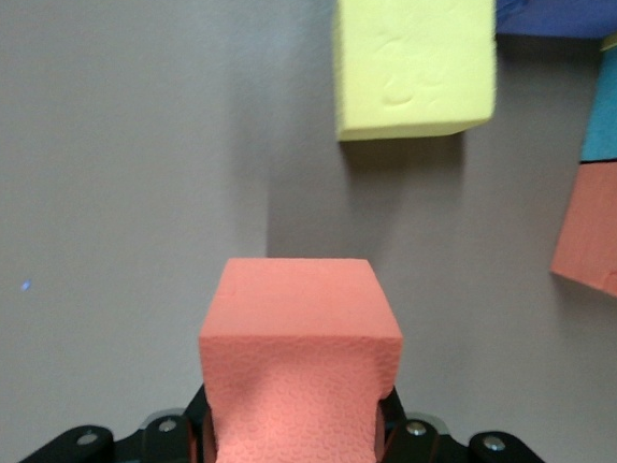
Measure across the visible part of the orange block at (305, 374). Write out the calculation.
True size ≈ 5.7 cm
Endpoints: (203, 374), (395, 374)
Size in pixels = 395 − 203 = 192 px
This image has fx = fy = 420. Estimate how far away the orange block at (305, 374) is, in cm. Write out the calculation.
Depth = focal length × true size ÷ size in pixels = 420 × 5.7 ÷ 192 = 12.5 cm
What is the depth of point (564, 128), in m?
0.228
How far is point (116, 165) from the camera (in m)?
0.230
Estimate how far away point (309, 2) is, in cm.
21.7
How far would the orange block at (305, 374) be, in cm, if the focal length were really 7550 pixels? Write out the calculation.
Depth = focal length × true size ÷ size in pixels = 7550 × 5.7 ÷ 192 = 224.1 cm
